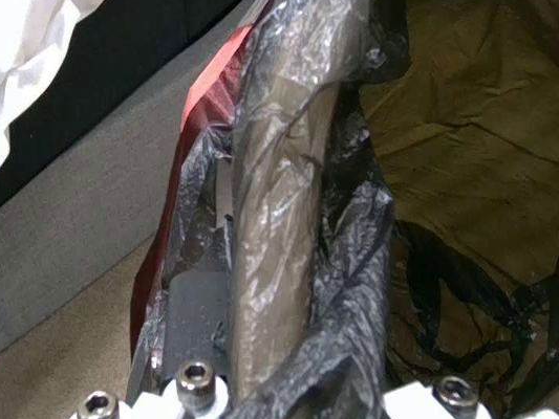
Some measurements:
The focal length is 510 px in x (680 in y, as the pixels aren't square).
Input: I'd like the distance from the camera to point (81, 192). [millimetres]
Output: 627
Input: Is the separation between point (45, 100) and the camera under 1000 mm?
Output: yep
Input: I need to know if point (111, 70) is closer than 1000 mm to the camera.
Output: yep
